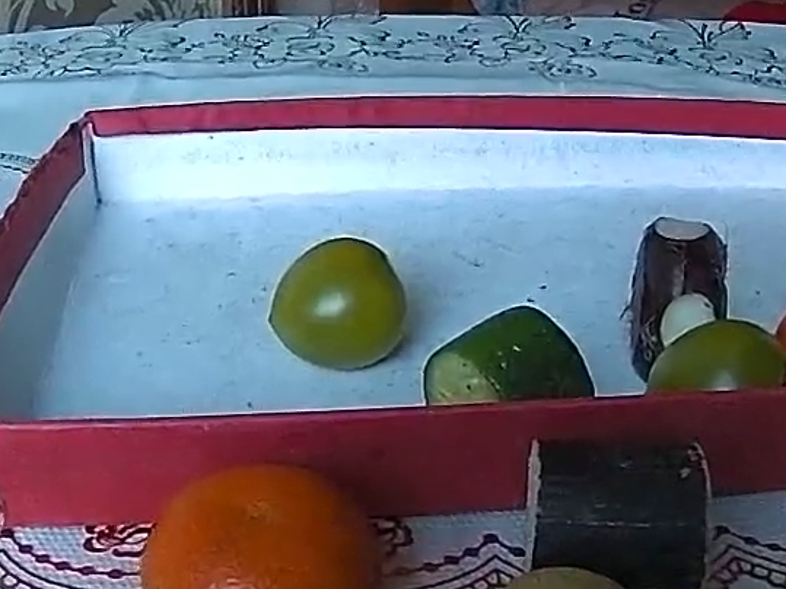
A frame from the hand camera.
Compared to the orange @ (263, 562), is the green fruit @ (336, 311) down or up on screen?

up

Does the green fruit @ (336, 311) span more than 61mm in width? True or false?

false

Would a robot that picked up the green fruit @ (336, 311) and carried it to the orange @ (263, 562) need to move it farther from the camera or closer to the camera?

closer

